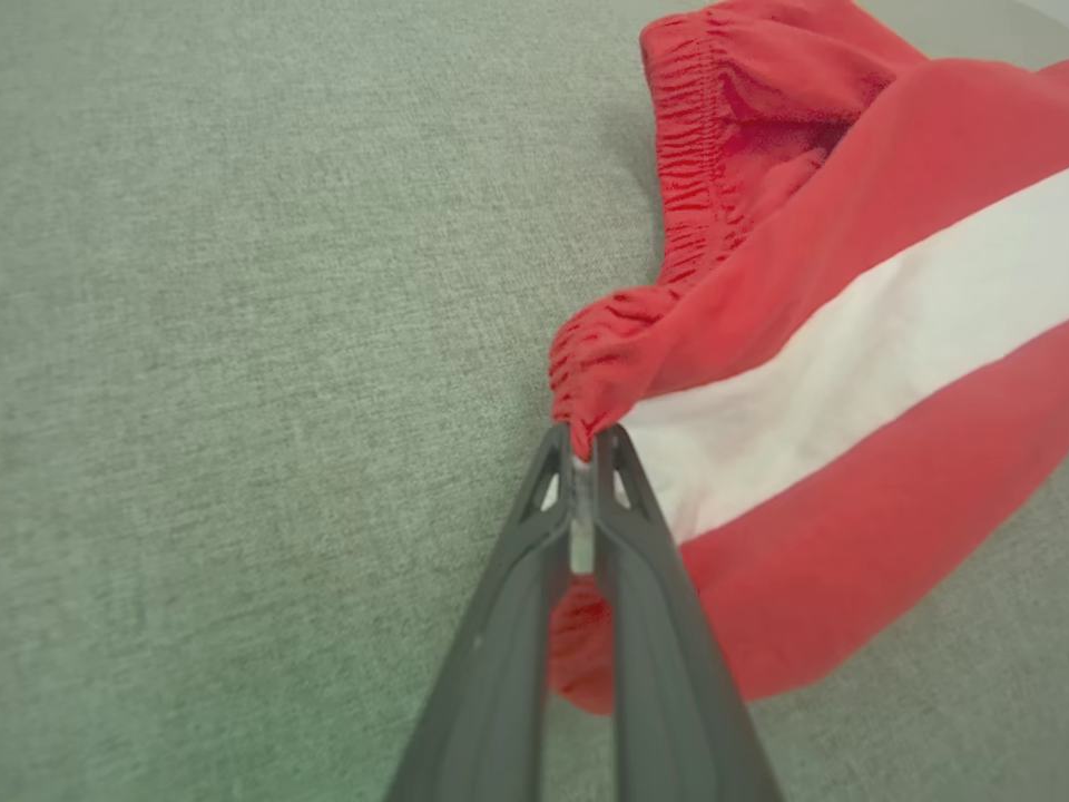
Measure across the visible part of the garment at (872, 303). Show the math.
Real size ~ 16.2 cm
Endpoints: (645, 62), (1039, 481)
Apparent size = sqrt((1039 - 645)**2 + (481 - 62)**2) = 575 px
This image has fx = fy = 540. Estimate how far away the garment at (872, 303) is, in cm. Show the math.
Distance = focal length * real size / apparent size = 540 * 16.2 / 575 = 15.2 cm
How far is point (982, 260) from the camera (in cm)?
14.6
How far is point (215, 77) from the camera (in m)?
0.170
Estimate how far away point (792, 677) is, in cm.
11.1
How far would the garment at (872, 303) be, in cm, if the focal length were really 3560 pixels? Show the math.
Distance = focal length * real size / apparent size = 3560 * 16.2 / 575 = 100.3 cm
